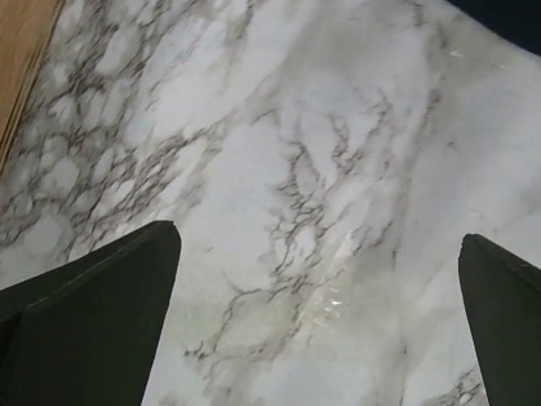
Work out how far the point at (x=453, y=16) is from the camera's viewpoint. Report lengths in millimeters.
about 265 millimeters
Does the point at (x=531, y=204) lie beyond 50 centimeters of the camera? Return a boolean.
false
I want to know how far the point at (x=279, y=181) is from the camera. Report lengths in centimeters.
about 30.2 centimeters
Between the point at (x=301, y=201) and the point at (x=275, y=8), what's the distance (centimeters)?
about 11.7 centimeters
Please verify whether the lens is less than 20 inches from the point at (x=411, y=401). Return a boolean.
true
